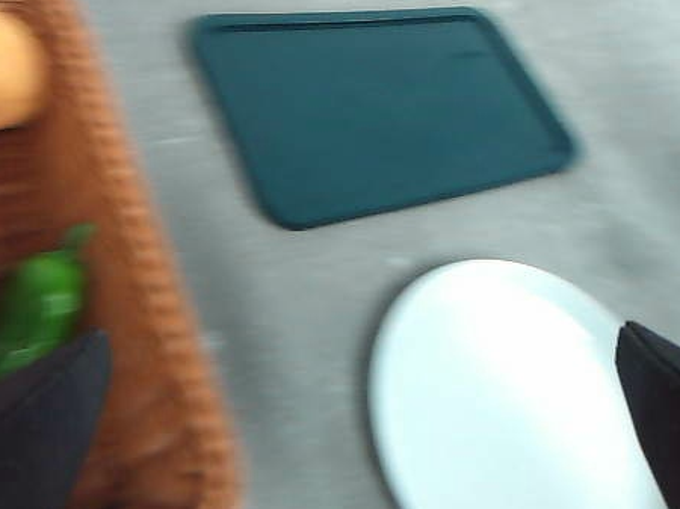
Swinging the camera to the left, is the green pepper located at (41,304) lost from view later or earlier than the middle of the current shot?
later
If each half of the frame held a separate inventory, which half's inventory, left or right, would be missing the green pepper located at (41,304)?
right
